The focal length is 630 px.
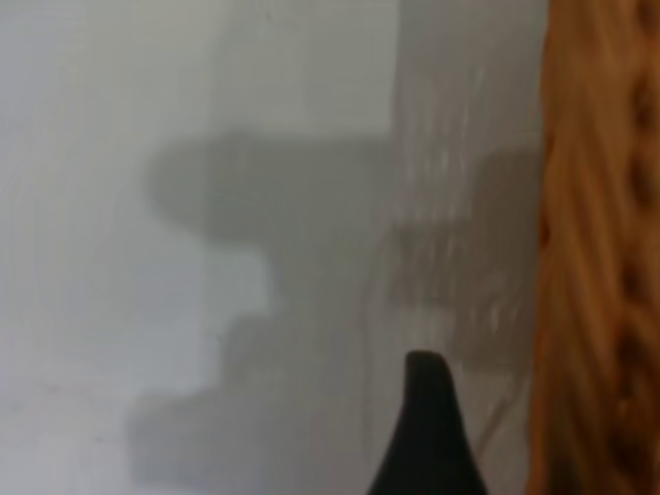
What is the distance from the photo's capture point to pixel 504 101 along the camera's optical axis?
0.178 metres

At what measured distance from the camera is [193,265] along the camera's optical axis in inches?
6.96

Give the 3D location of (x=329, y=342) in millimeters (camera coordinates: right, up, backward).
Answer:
(-2, -25, -178)

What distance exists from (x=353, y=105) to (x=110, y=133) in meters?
0.068

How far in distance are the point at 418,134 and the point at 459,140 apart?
12mm

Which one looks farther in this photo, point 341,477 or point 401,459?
point 341,477

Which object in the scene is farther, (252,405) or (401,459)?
(252,405)

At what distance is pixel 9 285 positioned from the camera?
17.4 centimetres

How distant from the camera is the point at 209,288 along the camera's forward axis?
0.177 meters

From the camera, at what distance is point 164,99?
0.177 m

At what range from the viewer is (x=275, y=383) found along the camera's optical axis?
0.177 metres

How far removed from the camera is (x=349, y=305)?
178 millimetres

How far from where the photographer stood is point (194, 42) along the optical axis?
0.177 meters

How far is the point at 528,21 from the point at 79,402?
0.164 m

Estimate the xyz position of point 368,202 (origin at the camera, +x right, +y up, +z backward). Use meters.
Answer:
(0.009, 0.015, -0.178)

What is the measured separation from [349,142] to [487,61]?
0.148 feet

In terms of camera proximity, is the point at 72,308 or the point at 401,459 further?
the point at 72,308

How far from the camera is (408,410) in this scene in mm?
105

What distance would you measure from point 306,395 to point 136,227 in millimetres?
67

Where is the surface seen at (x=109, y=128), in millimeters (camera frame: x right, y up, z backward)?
(-63, 35, -176)

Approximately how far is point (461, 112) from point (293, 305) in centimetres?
7.2
